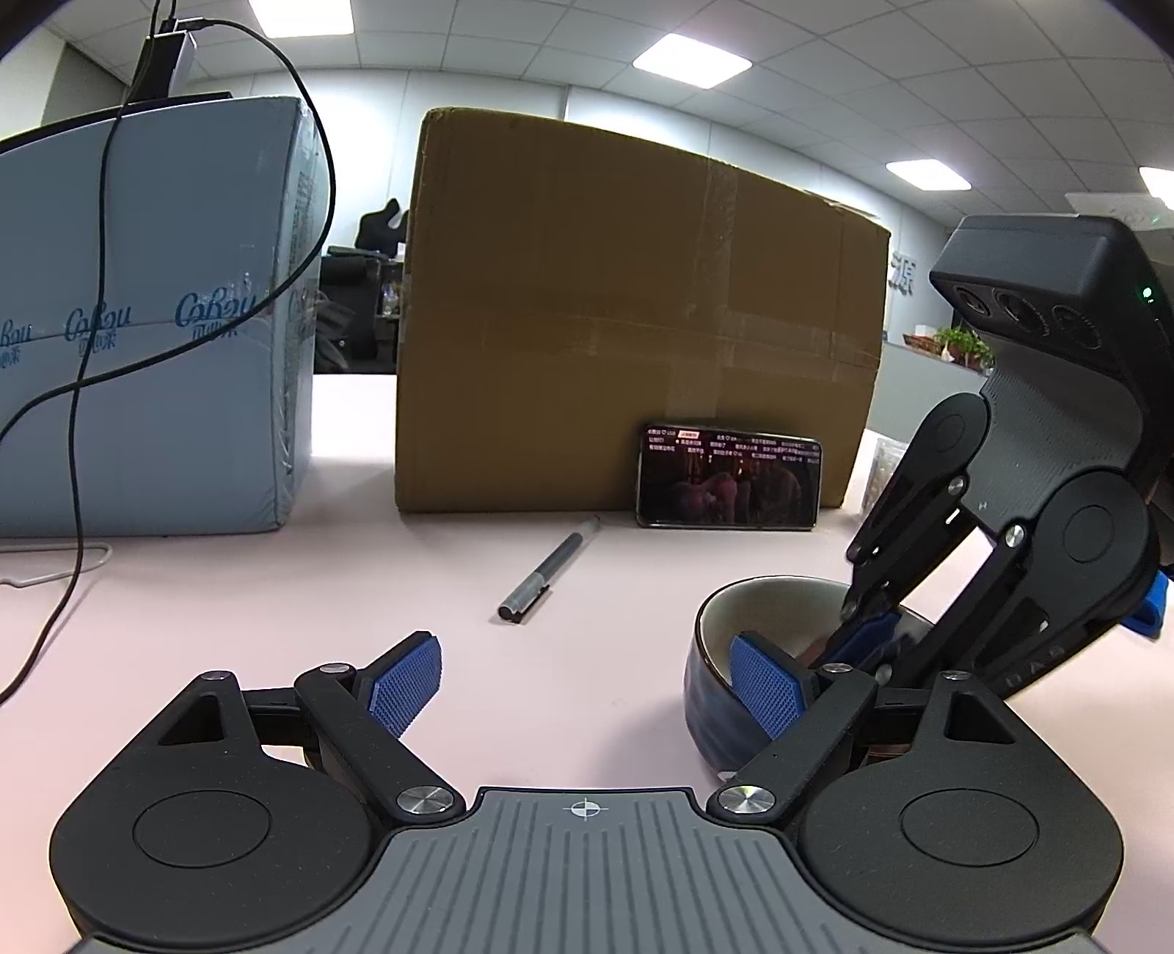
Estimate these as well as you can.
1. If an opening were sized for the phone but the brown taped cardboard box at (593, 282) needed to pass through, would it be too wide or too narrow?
too narrow
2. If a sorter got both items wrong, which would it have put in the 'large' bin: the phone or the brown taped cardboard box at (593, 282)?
the phone
